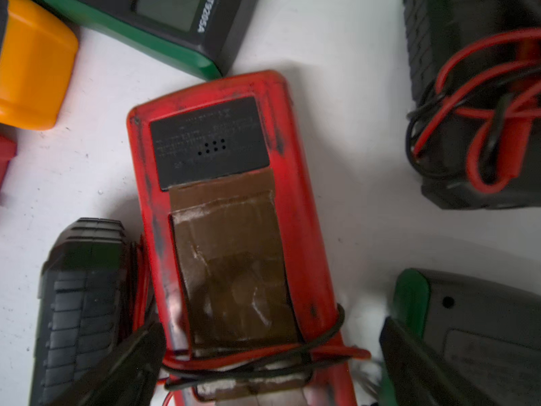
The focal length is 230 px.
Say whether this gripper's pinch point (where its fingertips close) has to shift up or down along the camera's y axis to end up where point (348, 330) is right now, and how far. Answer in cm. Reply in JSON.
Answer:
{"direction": "down", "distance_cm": 2.3}

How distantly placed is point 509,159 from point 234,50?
138 millimetres

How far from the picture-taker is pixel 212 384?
10.0 cm

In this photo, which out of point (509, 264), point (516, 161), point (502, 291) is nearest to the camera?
point (516, 161)

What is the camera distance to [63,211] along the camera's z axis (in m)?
0.153

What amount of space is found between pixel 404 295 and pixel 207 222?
109 mm

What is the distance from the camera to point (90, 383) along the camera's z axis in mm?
65

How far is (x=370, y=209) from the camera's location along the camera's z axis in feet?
0.446

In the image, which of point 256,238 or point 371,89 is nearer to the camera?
point 256,238

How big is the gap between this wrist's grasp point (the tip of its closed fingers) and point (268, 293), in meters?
0.014

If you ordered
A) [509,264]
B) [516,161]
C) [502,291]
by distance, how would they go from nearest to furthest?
1. [516,161]
2. [502,291]
3. [509,264]

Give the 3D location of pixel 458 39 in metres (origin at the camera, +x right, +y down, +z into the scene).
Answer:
(0.080, -0.065, 0.096)

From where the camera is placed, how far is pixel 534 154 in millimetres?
89

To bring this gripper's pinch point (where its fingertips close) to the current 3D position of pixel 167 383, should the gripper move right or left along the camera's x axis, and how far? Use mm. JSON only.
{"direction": "left", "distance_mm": 46}

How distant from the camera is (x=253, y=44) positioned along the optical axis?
135 mm

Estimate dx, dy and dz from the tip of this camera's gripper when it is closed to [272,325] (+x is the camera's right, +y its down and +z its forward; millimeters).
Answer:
(0, 0, 5)

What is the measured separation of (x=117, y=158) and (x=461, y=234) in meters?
0.215

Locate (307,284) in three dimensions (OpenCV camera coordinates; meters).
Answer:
(0.016, 0.034, 0.102)

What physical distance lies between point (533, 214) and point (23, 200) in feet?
1.047

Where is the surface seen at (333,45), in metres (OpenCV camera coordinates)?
(0.037, -0.085, 0.131)

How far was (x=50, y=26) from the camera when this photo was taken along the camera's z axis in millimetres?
130

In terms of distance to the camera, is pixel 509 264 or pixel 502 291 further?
pixel 509 264

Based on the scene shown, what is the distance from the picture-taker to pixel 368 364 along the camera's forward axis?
13.9 cm

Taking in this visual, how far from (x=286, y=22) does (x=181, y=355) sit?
0.172m

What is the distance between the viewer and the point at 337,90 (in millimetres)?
133

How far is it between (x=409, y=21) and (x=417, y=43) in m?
0.016

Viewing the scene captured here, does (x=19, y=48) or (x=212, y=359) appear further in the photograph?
(x=19, y=48)
